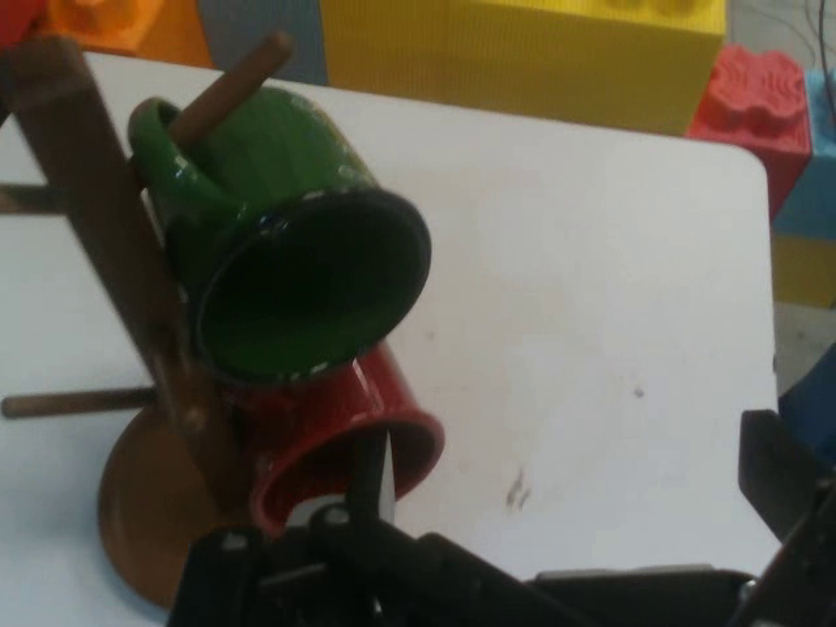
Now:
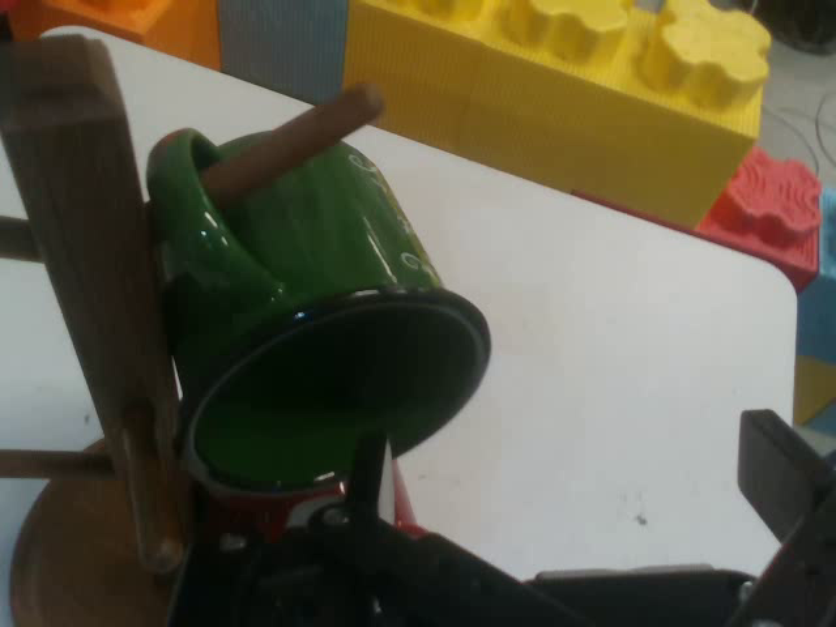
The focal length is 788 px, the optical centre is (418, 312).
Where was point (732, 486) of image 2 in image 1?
[720, 352]
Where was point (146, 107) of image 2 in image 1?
hidden
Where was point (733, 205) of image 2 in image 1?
[717, 104]
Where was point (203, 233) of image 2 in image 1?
[177, 173]
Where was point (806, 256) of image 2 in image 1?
[798, 141]
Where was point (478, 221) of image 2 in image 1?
[457, 158]
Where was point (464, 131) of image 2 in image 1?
[447, 83]
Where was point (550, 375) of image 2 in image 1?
[541, 283]
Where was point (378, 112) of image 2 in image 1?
[290, 54]
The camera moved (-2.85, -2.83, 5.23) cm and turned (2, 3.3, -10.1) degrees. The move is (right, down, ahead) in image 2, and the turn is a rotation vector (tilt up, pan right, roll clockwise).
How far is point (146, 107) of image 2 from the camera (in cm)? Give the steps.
Same point in image 1: hidden, so can't triangulate
Estimated depth ~ 57.0 cm
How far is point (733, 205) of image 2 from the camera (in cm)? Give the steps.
Same point in image 1: (717, 104)
Lens distortion: small
With the camera's turn undone = (717, 104) rotated by (-2, -3.3, 10.1) degrees = (693, 187)
Parallax in x = 693 - 733 = -40 px
Pixels from centre = 693 - 418 = 275 px
Depth = (focal length * move right - pixels from centre * move ahead) / parallax = (788 * (-2.85) - 275 * 5.23) / (-40) = (-2245.8 - 1438.25) / (-40) = -3684.05 / (-40) = 92.1 cm
